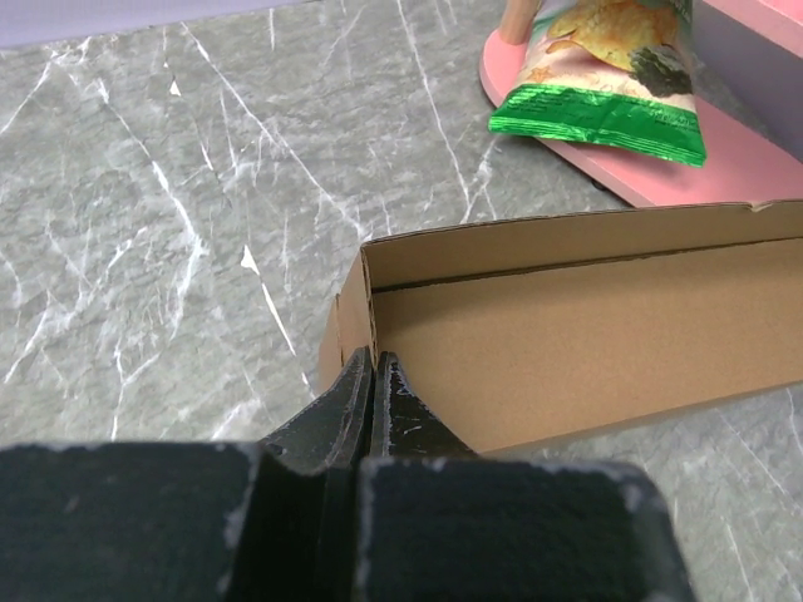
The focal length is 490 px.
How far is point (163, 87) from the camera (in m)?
0.445
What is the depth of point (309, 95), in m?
0.468
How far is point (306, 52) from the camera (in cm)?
49.5
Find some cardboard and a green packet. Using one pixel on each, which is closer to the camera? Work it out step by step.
Cardboard: at (542, 329), depth ≈ 19.1 cm
Green packet: at (604, 78), depth ≈ 40.4 cm
Compare the depths: 19.1 < 40.4
Closer: cardboard
